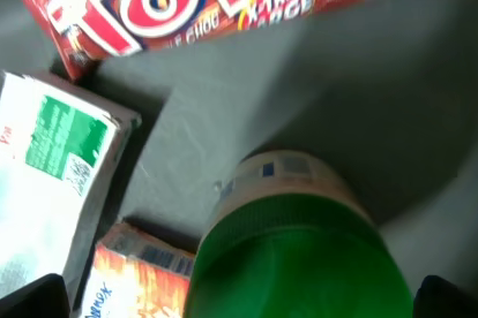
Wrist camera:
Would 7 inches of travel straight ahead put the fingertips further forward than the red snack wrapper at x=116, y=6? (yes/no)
Yes
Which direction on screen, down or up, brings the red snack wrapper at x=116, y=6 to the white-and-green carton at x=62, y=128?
Down
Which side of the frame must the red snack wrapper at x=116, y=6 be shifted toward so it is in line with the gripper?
Right
